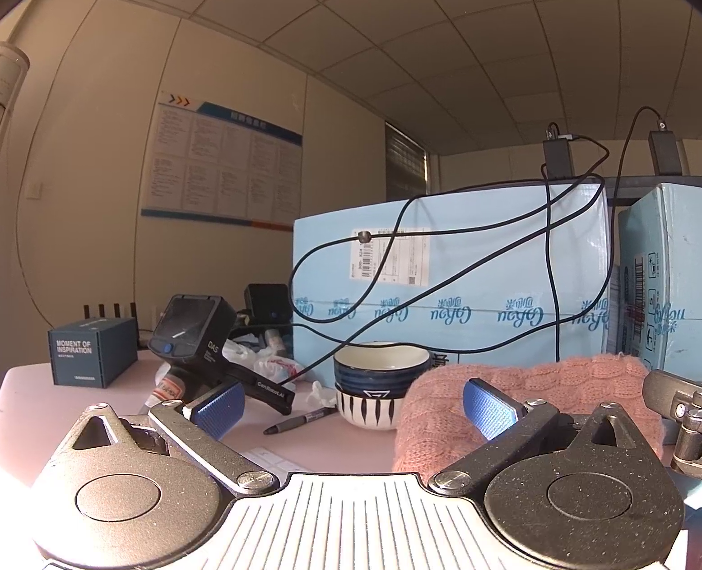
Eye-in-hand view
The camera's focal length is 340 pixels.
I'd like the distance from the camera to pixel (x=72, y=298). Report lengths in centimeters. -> 119.7
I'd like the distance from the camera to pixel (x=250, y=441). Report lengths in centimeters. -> 31.5
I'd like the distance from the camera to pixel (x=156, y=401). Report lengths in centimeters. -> 27.2
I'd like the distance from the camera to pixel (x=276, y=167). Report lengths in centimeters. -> 217.8
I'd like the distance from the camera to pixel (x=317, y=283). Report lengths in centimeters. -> 53.2
